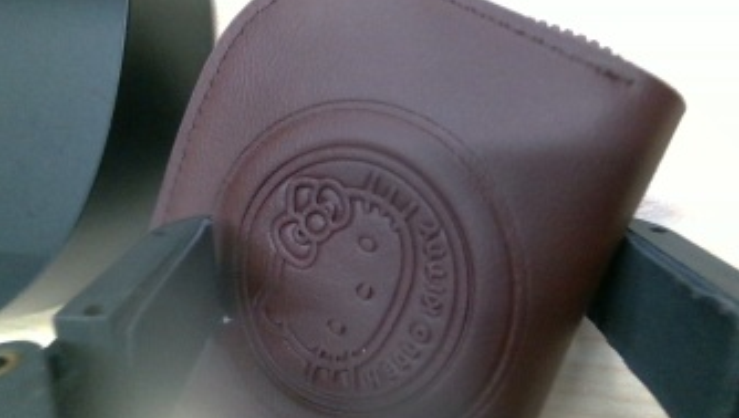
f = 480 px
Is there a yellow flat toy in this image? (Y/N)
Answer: N
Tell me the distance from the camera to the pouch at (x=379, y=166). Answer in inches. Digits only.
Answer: 3.4
